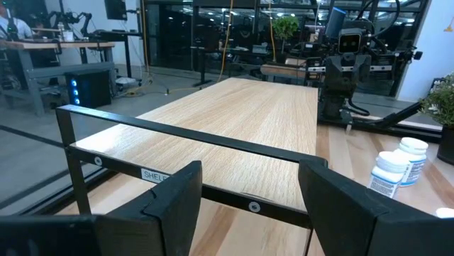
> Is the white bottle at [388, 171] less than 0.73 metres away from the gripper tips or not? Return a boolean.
True
